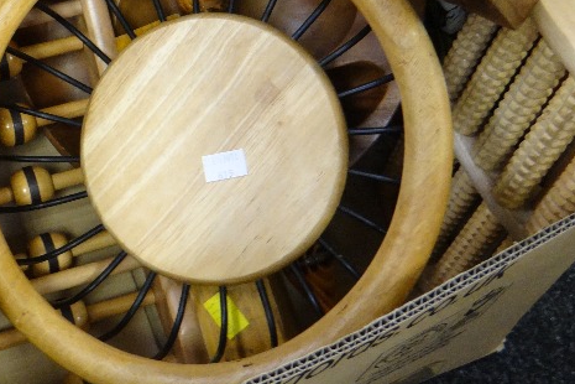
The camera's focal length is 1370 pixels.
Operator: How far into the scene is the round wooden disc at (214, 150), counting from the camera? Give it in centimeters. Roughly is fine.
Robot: roughly 77 centimetres
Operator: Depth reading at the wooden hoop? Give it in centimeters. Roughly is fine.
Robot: roughly 75 centimetres
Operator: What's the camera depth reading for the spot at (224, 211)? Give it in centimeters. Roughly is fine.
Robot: roughly 76 centimetres
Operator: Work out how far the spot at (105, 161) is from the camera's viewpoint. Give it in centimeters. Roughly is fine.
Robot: roughly 77 centimetres
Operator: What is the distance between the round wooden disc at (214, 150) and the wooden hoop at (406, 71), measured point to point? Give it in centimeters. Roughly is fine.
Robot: roughly 11 centimetres
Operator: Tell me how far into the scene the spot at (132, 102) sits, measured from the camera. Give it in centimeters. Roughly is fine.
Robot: roughly 77 centimetres
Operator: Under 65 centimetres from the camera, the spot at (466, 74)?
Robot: no
